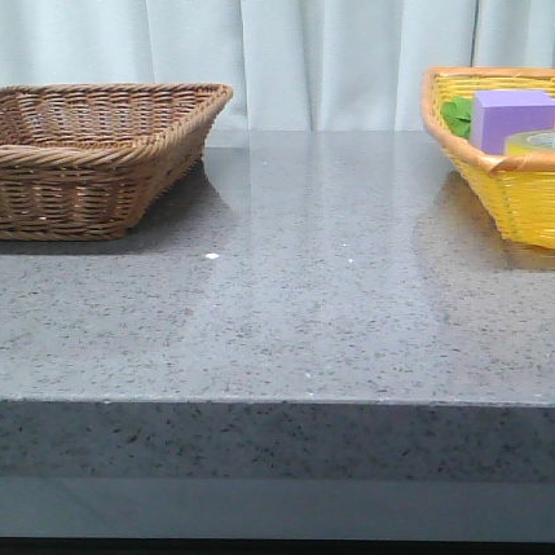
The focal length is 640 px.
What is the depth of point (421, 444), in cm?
25.7
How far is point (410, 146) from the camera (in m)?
0.837
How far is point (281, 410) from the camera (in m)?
0.252
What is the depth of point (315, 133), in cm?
84.9
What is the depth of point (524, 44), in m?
0.805
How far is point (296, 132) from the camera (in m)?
0.836
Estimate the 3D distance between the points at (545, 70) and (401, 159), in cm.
21.2
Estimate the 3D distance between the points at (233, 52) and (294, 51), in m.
0.078
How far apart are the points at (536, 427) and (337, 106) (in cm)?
64.9
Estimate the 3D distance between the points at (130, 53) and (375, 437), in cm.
72.8
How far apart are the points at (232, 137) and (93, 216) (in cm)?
47.6
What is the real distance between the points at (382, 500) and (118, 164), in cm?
23.5
